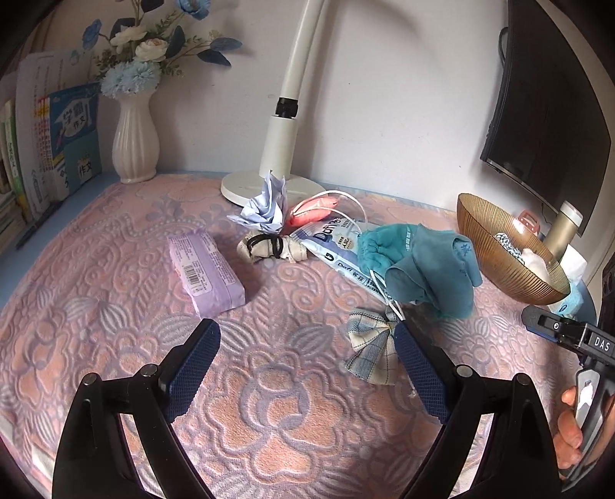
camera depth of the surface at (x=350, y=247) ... 0.20 meters
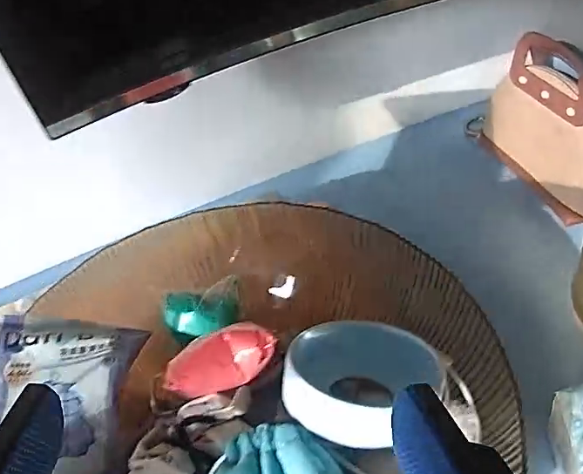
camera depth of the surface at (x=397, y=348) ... 0.21 meters
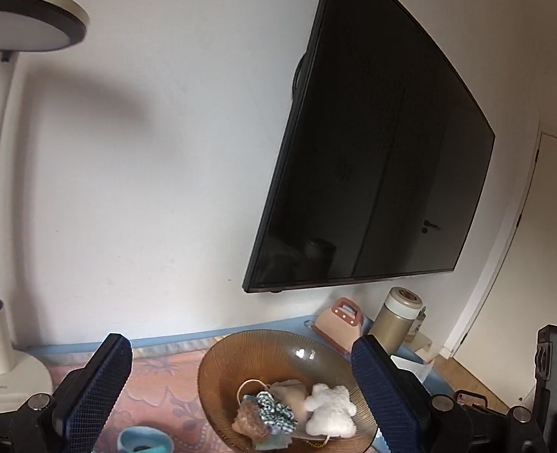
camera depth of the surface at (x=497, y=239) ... 1.96 meters
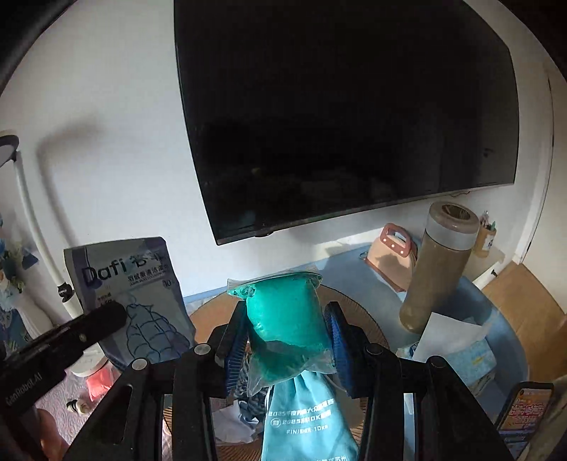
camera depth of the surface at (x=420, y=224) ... 0.50 meters
